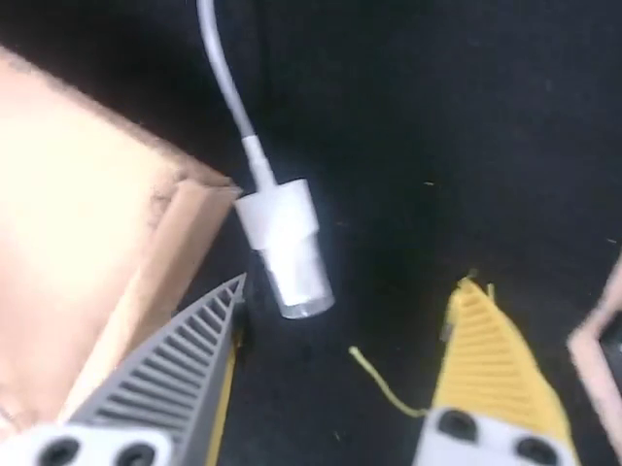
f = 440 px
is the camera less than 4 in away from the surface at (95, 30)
no
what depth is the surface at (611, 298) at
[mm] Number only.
157
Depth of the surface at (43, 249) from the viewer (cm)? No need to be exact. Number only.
17
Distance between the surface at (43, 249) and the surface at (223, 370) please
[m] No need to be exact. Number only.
0.11
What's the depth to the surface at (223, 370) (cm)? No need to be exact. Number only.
10
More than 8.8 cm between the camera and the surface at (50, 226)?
yes
